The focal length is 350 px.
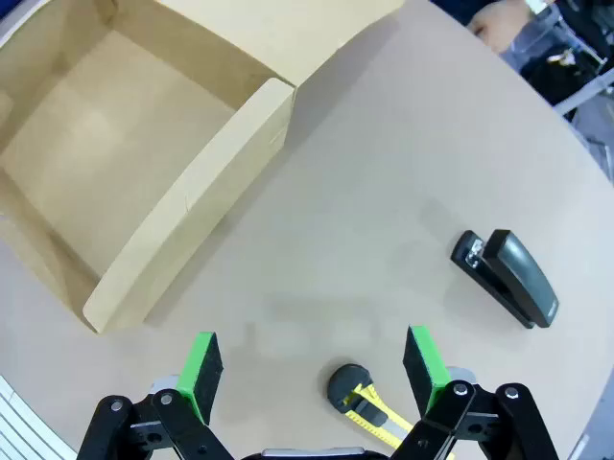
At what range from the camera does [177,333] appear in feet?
0.80

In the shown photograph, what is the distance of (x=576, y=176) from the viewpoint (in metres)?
0.33

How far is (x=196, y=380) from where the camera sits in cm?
11.5

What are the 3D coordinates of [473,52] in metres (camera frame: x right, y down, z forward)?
(0.190, -0.213, 0.331)

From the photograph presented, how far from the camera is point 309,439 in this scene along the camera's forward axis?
244mm

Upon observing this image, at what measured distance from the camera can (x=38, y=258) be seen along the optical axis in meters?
0.17

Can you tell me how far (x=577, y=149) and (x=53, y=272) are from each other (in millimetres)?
541

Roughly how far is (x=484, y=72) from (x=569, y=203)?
0.18m

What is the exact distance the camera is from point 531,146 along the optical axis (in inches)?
12.66

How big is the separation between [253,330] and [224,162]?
0.13 metres

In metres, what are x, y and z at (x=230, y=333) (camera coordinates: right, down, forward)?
(-0.058, 0.072, 0.248)

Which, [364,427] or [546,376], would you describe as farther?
[546,376]

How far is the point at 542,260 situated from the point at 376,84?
0.24m

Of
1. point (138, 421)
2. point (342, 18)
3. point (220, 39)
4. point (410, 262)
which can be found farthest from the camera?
point (410, 262)

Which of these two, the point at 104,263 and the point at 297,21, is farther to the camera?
the point at 104,263

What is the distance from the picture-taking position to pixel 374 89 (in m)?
0.30

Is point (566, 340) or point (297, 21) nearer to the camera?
point (297, 21)

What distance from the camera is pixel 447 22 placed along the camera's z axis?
0.33 meters

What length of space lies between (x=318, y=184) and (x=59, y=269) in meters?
0.20

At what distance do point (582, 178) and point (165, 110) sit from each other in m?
0.47

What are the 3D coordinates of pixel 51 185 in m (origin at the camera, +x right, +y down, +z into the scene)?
(-0.222, -0.045, 0.242)

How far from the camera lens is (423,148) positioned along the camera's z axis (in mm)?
297

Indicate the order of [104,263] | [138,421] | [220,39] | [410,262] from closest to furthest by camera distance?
[138,421]
[220,39]
[104,263]
[410,262]
